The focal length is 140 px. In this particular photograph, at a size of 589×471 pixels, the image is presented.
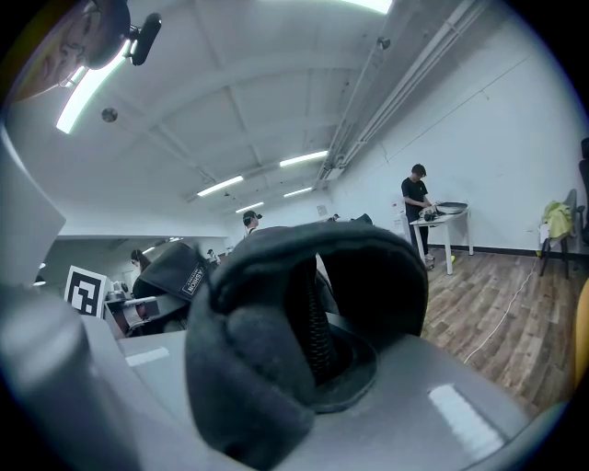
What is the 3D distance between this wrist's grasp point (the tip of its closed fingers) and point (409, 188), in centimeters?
264.5

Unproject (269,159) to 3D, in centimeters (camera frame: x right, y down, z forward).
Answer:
(-75.4, -238.1, 397.2)

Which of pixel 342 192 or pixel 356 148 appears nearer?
pixel 356 148

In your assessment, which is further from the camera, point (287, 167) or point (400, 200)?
point (287, 167)

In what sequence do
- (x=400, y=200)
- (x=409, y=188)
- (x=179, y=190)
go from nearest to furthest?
(x=409, y=188) → (x=400, y=200) → (x=179, y=190)

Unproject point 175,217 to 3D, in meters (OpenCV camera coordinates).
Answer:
(-3.670, -0.572, 3.534)

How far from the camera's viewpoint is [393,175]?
2709mm

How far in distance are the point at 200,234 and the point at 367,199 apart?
585.2 cm

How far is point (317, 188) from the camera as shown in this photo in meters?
5.859

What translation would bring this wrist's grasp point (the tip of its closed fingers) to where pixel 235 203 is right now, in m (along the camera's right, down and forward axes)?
(-2.536, -1.459, 5.609)

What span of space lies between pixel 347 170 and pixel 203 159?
4612mm

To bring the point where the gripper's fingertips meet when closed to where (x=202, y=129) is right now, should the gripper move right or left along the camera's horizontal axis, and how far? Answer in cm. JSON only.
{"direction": "left", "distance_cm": 187.0}

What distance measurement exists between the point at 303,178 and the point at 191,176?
4236 mm

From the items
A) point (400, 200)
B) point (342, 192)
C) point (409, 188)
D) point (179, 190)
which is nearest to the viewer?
point (409, 188)

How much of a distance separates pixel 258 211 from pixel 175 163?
357.3 centimetres

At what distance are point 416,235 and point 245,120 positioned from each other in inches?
150.98

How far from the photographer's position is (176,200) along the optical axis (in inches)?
142.74

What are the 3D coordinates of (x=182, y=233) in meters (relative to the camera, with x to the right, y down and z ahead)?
(-3.520, -0.087, 3.732)

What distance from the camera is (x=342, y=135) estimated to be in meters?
3.249

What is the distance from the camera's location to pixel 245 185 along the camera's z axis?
4.867m

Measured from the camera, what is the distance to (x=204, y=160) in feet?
9.790

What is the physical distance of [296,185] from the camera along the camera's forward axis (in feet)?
18.910

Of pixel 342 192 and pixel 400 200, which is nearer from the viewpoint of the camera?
pixel 400 200

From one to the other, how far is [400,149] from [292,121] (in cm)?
254.5

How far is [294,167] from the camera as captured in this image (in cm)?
477.9

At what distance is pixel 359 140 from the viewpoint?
2.670m
